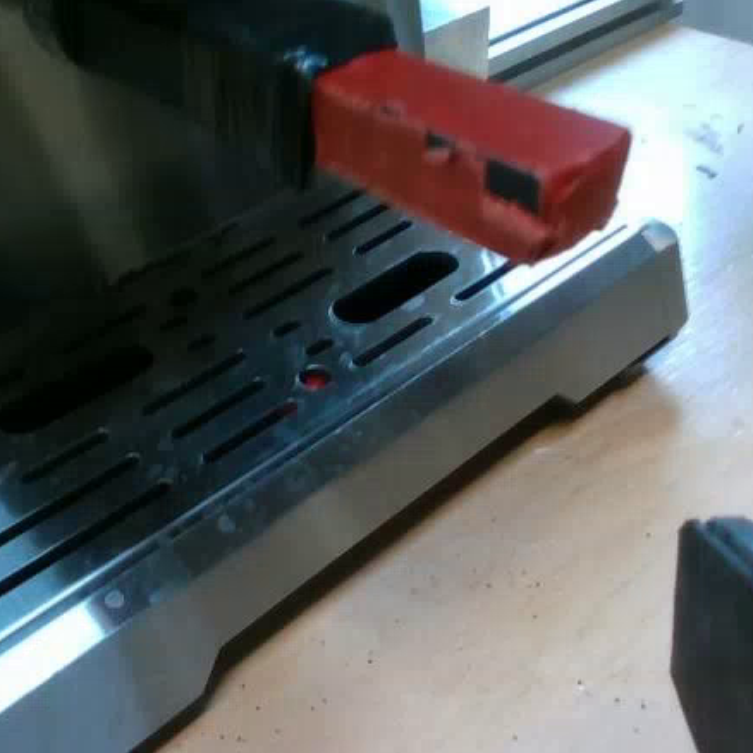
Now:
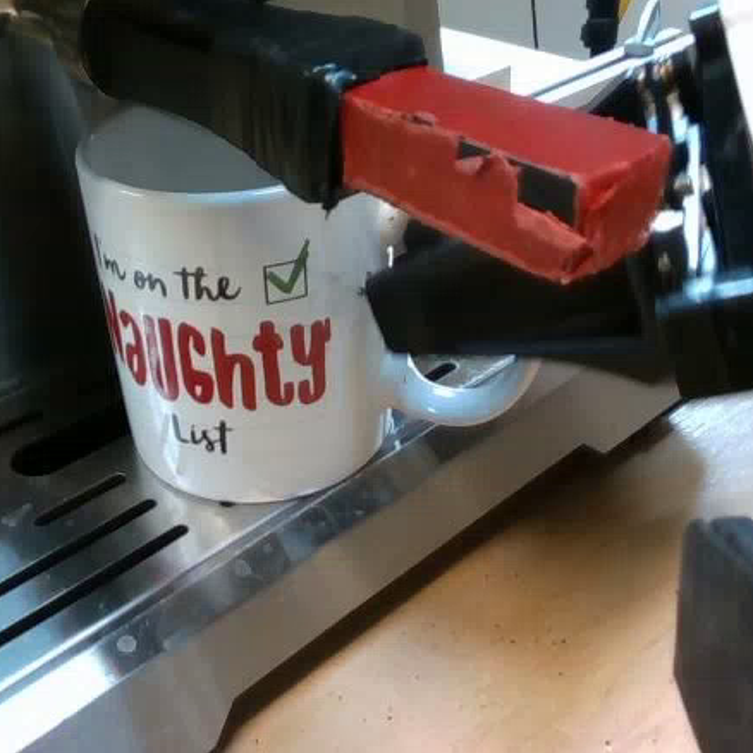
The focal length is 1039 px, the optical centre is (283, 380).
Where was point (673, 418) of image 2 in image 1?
[647, 363]
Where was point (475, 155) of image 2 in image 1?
[443, 146]
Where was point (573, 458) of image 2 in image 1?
[547, 407]
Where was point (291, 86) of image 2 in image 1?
[262, 73]
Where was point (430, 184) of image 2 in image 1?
[400, 172]
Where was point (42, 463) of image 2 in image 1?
[27, 420]
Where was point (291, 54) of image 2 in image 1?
[262, 37]
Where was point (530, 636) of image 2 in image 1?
[505, 581]
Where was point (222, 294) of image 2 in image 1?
moved
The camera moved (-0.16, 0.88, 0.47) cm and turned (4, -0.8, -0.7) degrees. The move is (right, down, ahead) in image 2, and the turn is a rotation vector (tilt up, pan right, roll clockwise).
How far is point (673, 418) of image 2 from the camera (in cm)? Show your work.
Match in image 1: (647, 363)
Lens distortion: small
With the camera's turn undone = (647, 363) rotated by (-4, 0.8, 0.7) degrees = (664, 440)
Disparity in y = 440 - 418 = 22 px
Pixels from centre = 440 - 380 = 60 px
Depth = (focal length * move down - pixels from centre * move ahead) / disparity = (1039 * 0.88 - 60 * 0.47) / 22 = (914.32 - 28.2) / 22 = 886.12 / 22 = 40.3 cm
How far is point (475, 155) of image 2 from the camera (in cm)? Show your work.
Match in image 1: (443, 146)
Lens distortion: small
With the camera's turn undone = (443, 146) rotated by (-4, 0.8, 0.7) degrees = (458, 223)
Disparity in y = 223 - 155 = 68 px
Pixels from centre = 223 - 380 = -157 px
Depth = (focal length * move down - pixels from centre * move ahead) / disparity = (1039 * 0.88 - (-157) * 0.47) / 68 = (914.32 - (-73.79)) / 68 = 988.11 / 68 = 14.5 cm
